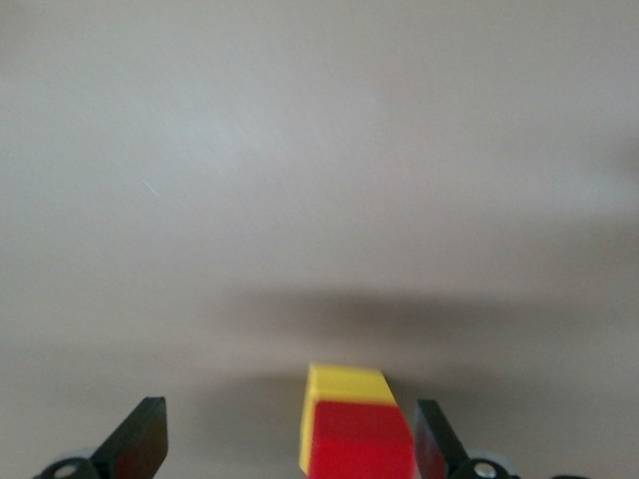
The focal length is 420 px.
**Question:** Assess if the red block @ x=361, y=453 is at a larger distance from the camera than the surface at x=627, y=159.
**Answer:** No

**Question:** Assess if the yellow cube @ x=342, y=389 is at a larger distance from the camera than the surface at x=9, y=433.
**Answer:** No

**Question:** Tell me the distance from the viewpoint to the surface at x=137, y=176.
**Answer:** About 26.9 centimetres

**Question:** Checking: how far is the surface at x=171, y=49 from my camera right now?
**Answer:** About 26.4 centimetres

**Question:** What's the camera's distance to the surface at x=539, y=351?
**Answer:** About 28.4 centimetres

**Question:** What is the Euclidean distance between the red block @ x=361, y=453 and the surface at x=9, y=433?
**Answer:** About 25.1 centimetres

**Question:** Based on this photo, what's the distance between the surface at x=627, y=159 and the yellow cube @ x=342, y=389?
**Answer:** About 23.6 centimetres

